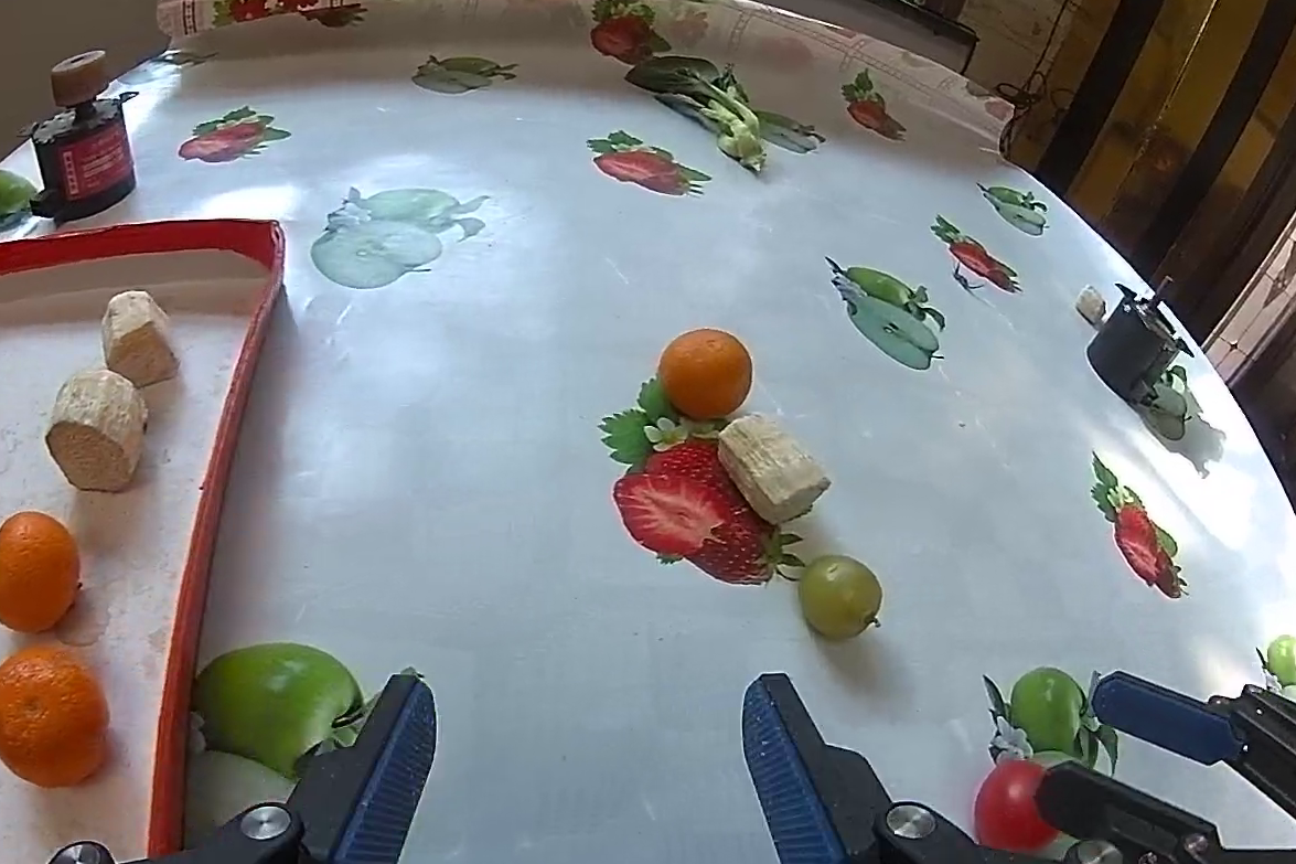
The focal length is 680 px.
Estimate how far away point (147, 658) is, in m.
0.161
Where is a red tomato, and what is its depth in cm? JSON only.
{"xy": [1009, 822], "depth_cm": 15.7}
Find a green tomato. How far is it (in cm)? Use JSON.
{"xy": [838, 588], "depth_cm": 19.9}
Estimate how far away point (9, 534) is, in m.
0.139
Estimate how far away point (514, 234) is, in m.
0.310
